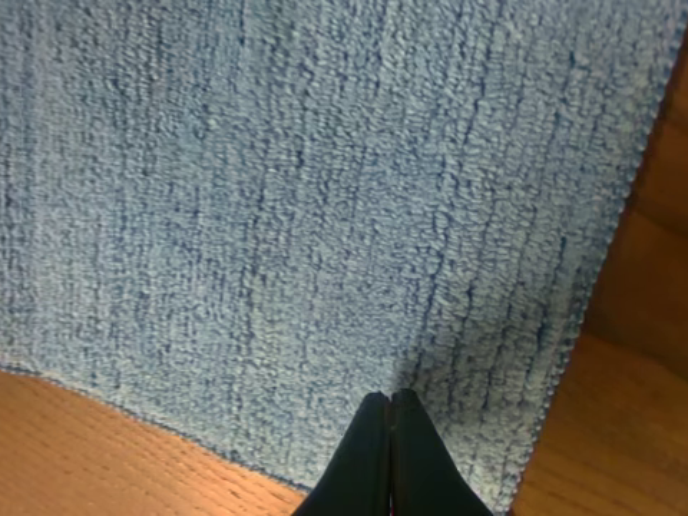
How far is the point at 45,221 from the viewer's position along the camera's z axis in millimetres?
134

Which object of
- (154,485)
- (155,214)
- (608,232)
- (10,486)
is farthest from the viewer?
(10,486)

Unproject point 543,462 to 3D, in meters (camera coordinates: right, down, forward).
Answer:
(0.047, 0.048, 0.104)

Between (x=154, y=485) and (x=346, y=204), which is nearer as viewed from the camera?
(x=346, y=204)

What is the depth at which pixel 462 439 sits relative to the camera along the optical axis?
0.11 m

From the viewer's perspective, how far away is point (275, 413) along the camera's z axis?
0.12m

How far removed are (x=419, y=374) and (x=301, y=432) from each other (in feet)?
0.12

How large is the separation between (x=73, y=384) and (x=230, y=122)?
0.09 m

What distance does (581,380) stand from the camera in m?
0.10

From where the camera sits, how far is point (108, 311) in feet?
0.43

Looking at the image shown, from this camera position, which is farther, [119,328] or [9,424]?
[9,424]

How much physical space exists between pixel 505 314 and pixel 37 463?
6.15 inches

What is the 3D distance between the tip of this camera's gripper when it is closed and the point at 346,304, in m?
0.03

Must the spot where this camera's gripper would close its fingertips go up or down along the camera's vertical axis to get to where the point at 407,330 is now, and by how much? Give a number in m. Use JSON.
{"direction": "up", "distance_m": 0.018}

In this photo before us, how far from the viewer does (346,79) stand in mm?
99

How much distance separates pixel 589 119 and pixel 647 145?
12mm

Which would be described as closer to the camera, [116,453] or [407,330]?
[407,330]

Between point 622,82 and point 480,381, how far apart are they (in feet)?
0.22

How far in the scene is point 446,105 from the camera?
0.303ft

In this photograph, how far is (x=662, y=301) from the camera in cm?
8.9

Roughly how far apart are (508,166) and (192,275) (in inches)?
3.14

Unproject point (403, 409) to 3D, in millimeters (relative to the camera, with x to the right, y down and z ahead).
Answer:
(11, 27, 82)

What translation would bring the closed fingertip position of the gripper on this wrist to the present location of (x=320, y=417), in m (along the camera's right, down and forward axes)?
(-0.014, 0.006, 0.023)

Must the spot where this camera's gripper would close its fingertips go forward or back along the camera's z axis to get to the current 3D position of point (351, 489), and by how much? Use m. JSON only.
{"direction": "back", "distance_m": 0.036}

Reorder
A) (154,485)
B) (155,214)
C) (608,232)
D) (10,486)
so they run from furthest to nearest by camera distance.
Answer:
(10,486) → (154,485) → (155,214) → (608,232)

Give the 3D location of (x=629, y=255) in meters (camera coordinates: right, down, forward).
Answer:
(0.058, 0.000, 0.089)

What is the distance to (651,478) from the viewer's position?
0.10 m
